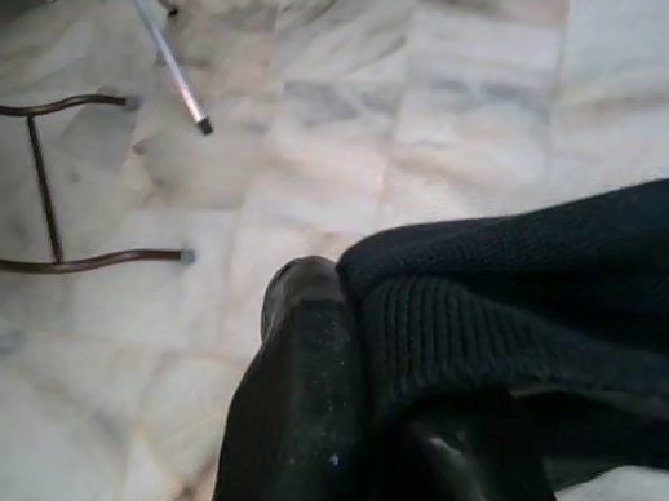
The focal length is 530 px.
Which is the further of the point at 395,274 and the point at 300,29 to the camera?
the point at 300,29

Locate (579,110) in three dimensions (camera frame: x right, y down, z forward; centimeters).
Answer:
(42.5, -24.4, 91.8)

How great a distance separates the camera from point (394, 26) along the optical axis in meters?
1.070

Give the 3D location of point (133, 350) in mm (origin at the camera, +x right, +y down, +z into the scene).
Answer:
(-347, 173, 894)

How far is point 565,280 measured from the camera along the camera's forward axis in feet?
0.245

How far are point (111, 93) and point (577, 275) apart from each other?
1265mm

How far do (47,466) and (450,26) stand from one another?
3.548 feet

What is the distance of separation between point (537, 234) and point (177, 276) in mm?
918

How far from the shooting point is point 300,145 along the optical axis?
1000 millimetres

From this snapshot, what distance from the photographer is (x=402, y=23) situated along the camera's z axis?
42.10 inches

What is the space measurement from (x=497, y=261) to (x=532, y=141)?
3.023ft

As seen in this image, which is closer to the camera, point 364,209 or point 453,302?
point 453,302

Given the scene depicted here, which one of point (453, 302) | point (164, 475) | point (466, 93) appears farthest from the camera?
point (466, 93)

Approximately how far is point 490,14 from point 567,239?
1.102 meters

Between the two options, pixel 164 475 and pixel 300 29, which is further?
pixel 300 29

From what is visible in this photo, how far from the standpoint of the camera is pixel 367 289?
0.071 metres

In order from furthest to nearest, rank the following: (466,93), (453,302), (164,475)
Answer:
(466,93)
(164,475)
(453,302)

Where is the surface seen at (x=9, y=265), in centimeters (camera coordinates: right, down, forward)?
(-49.8, 2.3, 78.4)

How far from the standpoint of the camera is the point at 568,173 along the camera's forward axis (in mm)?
879

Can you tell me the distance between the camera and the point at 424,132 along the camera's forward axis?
3.151 feet

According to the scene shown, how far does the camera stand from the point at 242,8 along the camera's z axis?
1187mm

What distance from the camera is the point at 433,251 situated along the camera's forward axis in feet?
0.238

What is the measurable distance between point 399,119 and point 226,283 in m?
0.438
